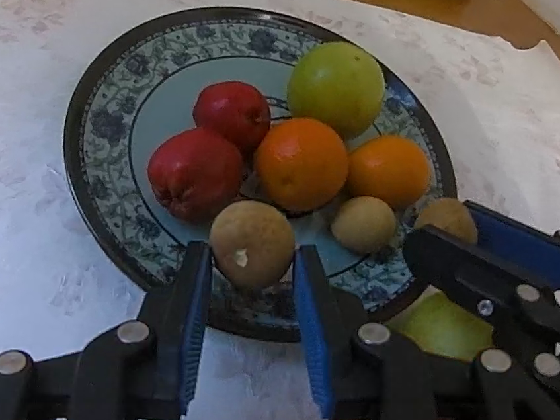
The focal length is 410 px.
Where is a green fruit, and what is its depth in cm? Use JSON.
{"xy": [336, 86], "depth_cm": 16.4}
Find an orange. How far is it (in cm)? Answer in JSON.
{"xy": [303, 161], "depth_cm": 14.3}
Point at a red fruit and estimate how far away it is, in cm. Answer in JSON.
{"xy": [196, 169], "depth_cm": 13.2}
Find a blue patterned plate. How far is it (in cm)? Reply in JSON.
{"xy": [137, 92], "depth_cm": 18.0}
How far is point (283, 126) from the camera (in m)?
0.15
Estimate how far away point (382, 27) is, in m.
0.29
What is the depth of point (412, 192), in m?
0.16
